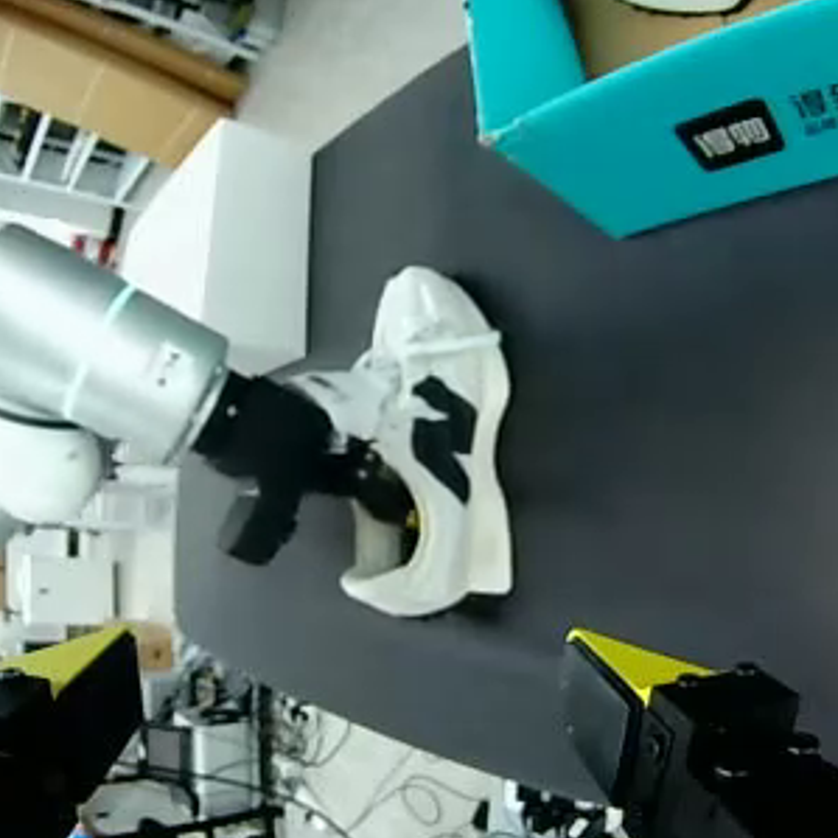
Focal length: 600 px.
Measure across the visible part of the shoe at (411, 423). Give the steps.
Physical size ≈ 25.2 cm
Endpoints: (381, 300), (455, 602)
Size in pixels = sqrt((455 - 381)^2 + (602 - 300)^2) = 311 px
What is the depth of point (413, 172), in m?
0.587
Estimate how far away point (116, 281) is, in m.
0.348
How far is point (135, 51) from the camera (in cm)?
276.9
